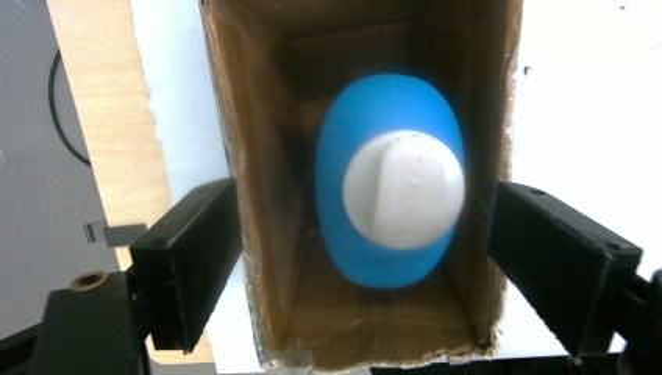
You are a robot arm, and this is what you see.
### Which sits in front relative to the camera, the box walls at (258,194) or the spot at pixel (298,224)?
The box walls at (258,194).

### Does the gap between the lens and the spot at pixel (102,253) exceed 19 inches?
Yes.

### camera to the spot at pixel (394,36) distance pls
9.9 inches.

### Depth reading at the spot at pixel (331,83)?
10.4 inches.

### How far into the scene is the spot at pixel (383,21), counting from the camera?
9.2 inches.

### How far is the spot at pixel (533,24) from where the picture was taken?
9.8 inches.

### What's the depth of the spot at pixel (32,22) in this frame?
35.7 inches.

